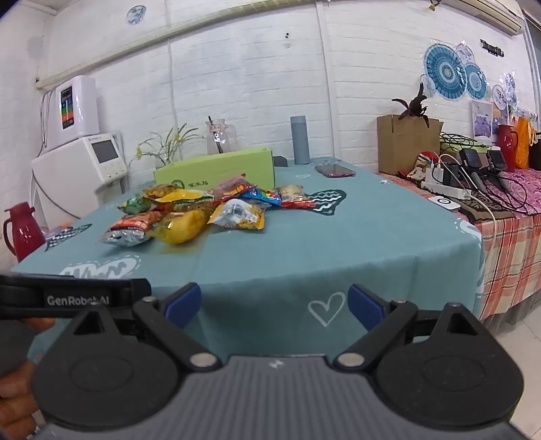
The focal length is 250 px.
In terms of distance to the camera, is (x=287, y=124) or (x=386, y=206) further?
(x=287, y=124)

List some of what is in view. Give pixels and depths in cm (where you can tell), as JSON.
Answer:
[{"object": "red jug", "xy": [20, 230]}, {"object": "side table", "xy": [507, 217]}, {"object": "cardboard box", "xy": [406, 146], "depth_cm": 89.3}]

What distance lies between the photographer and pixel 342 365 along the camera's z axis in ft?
0.181

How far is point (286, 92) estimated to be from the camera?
958mm

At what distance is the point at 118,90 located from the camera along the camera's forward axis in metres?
0.905

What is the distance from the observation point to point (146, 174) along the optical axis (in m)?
1.040

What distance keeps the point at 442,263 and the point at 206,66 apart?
1112 millimetres

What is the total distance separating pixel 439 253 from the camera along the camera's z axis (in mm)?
256

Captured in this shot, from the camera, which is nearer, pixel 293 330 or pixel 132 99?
pixel 293 330

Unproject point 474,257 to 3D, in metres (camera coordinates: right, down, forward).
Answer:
(0.267, 0.038, 0.260)

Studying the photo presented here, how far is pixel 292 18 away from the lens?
83.5 centimetres

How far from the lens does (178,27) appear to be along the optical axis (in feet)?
2.665

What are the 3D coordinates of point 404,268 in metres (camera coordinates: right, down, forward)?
(0.147, 0.044, 0.259)

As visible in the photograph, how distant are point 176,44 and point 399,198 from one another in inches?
44.17

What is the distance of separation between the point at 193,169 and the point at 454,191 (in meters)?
0.744

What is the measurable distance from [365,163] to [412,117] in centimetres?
30.8

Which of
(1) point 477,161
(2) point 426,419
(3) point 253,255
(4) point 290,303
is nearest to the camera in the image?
(2) point 426,419

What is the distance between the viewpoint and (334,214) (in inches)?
14.98
